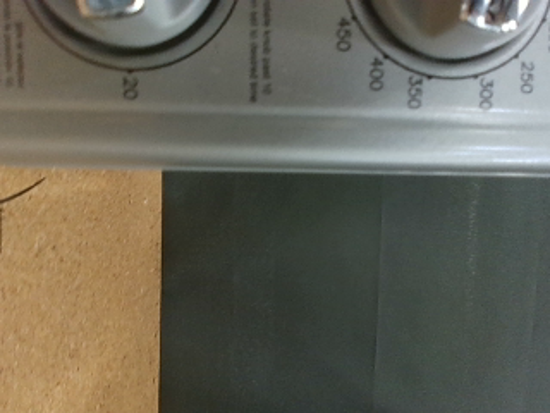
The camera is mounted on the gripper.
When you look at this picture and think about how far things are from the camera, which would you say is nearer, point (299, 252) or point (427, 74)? Point (427, 74).
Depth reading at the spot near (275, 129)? About 101 mm.
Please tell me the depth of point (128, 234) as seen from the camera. About 394 mm.
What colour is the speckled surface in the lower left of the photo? The speckled surface is tan.
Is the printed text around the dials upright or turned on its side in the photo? The printed text is turned on its side.
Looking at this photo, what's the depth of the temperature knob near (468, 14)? About 85 mm.
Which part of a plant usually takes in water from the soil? The roots
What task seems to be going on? The camera seems to be close to the controls of a toaster oven, perhaps to turn one of its knobs.
